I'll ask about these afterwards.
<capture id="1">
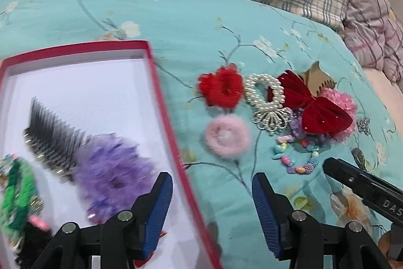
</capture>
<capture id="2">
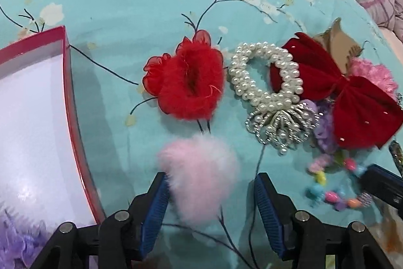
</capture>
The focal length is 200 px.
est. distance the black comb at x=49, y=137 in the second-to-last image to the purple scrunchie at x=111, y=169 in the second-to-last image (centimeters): 8.1
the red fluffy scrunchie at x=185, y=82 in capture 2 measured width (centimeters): 4.9
